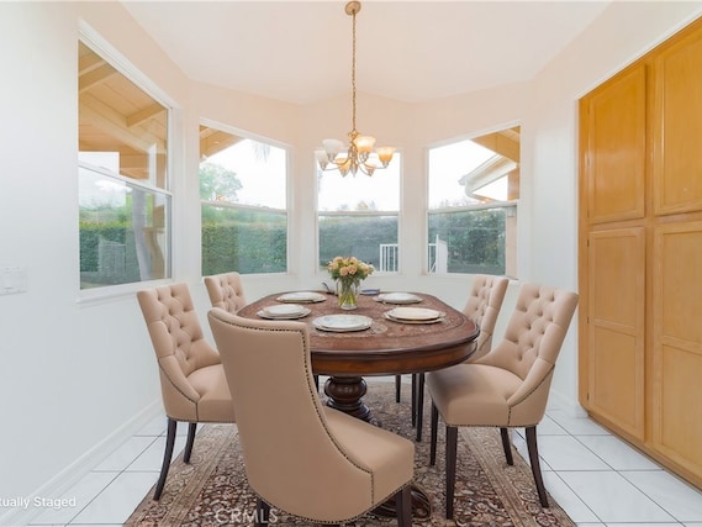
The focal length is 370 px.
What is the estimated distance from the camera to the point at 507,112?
10.9 feet

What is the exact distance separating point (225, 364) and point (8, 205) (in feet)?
4.15

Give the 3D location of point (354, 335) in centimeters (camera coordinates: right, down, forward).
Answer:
(2, 30, 154)

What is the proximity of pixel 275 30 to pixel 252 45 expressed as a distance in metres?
0.24

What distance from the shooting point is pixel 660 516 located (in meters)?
1.61

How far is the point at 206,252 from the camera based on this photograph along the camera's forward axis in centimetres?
341

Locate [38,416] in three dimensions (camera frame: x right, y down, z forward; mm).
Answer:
(-1445, 710, 1731)

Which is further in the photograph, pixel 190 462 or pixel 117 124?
pixel 117 124

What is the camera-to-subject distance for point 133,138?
104 inches

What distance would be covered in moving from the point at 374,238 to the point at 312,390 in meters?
2.98

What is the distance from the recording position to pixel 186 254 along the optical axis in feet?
10.4

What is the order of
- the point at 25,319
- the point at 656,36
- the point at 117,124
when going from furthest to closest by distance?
the point at 117,124 > the point at 656,36 > the point at 25,319

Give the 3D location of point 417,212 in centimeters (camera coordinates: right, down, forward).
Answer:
(71, -53, 387)

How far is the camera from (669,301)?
76.4 inches

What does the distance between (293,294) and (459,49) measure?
2345mm

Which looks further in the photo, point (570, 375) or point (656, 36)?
point (570, 375)

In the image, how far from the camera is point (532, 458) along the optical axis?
5.53ft

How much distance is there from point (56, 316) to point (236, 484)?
1.23 metres

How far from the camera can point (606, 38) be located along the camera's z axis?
2322mm

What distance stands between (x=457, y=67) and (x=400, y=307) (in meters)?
2.30

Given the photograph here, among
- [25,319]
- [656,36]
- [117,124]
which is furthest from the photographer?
[117,124]

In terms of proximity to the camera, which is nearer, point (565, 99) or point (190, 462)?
point (190, 462)

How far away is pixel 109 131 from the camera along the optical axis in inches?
93.5
